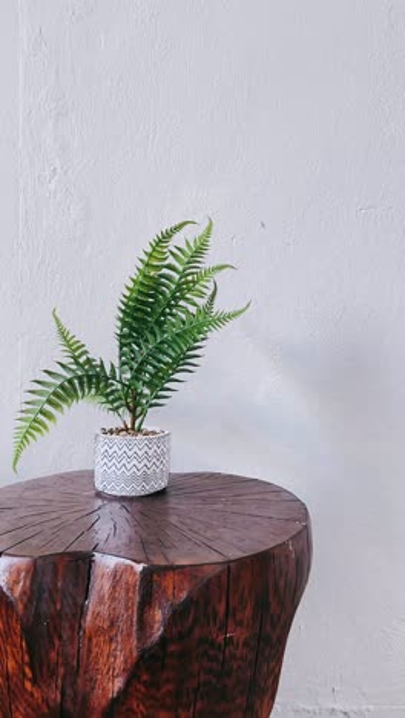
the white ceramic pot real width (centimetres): 11
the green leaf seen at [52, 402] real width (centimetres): 6
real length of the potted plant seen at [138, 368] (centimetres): 40
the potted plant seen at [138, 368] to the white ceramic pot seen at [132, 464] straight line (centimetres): 13
